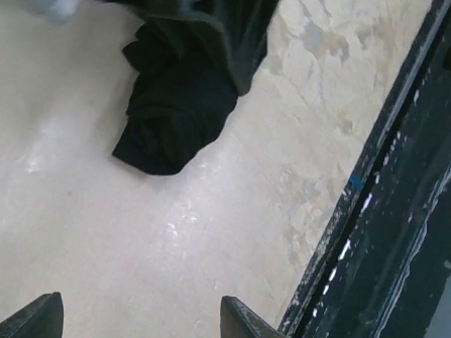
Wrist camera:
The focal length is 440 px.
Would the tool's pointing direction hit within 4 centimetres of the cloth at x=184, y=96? Yes
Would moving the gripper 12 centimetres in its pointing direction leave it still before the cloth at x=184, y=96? Yes
